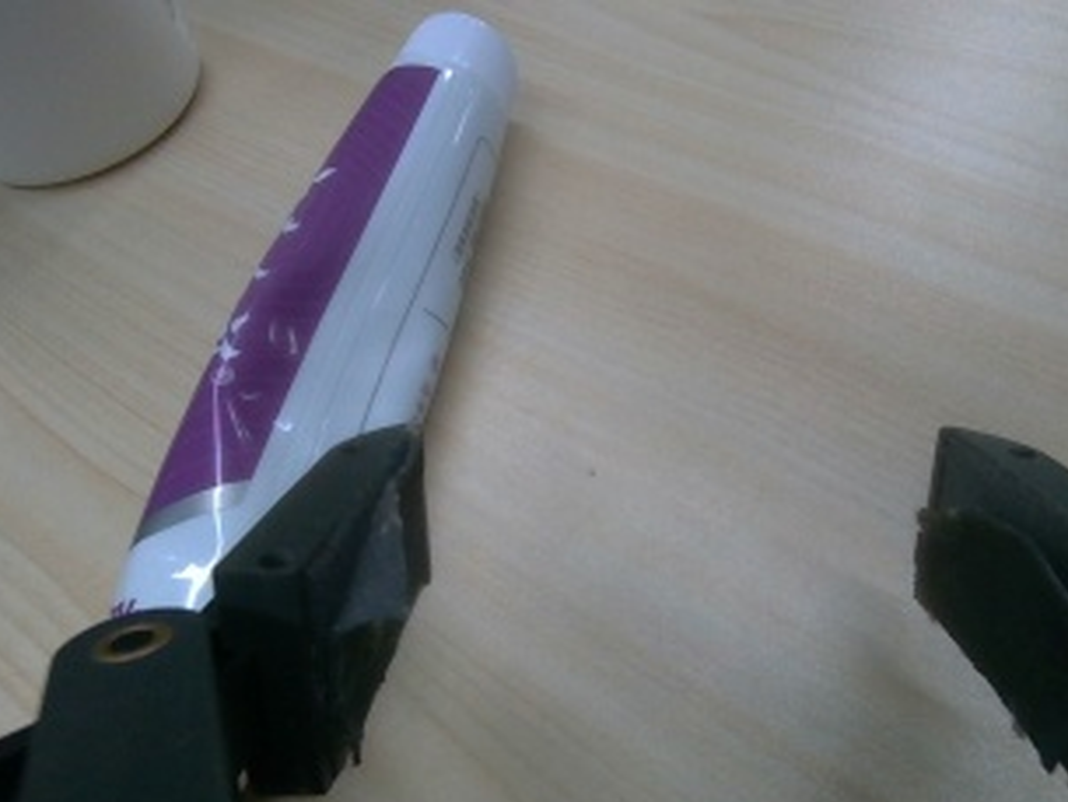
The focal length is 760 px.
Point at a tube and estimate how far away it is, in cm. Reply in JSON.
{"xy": [323, 362], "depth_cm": 12.8}
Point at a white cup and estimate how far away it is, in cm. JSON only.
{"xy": [36, 85], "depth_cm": 17.6}
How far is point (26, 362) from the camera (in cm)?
17.0
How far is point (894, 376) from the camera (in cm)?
14.2
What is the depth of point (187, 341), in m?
0.167
